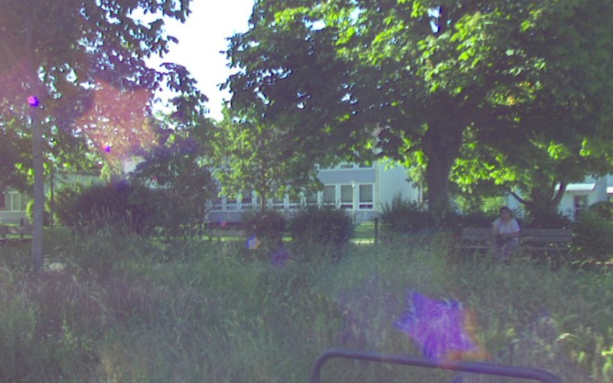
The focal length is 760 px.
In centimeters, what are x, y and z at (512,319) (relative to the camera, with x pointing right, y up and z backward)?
(167, -104, -668)

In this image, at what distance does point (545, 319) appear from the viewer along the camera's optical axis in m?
6.55

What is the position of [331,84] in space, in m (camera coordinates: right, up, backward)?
(0.45, 2.05, -15.32)

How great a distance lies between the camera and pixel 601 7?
14017mm

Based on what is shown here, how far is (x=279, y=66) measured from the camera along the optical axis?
15947 millimetres

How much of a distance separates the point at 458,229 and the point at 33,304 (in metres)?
10.4

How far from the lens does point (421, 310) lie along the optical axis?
23.2 ft

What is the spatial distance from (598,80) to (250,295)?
27.8 ft

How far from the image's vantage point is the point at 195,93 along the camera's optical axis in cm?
1047

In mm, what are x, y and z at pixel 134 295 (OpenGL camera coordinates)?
(-1845, -1093, -7954)

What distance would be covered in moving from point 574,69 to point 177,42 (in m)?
6.94

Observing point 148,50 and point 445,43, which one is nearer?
point 148,50

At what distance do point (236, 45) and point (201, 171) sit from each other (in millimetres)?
4146

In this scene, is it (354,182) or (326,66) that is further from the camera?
(354,182)

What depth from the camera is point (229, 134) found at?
28.7 metres

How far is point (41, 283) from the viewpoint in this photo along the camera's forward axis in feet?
26.7

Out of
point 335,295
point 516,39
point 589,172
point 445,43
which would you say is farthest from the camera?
point 589,172

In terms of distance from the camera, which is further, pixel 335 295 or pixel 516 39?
pixel 516 39

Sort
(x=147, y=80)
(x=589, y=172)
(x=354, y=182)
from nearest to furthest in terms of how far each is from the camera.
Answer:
(x=147, y=80) < (x=589, y=172) < (x=354, y=182)

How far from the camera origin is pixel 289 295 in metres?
7.81

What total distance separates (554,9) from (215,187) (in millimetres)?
10085

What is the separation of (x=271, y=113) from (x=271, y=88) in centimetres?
190

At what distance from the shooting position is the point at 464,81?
13.5 meters
